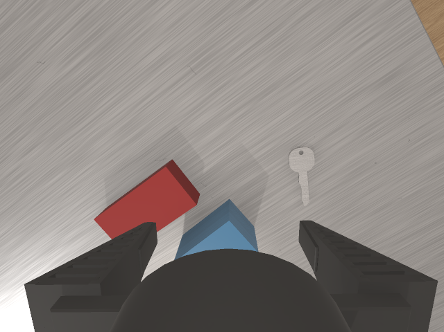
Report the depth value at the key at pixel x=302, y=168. 23.5cm
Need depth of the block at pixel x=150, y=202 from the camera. 22.4cm
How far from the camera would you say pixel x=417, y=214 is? 24.6cm
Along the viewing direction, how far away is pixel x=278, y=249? 25.9cm
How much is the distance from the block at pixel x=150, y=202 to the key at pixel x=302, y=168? 13.0cm
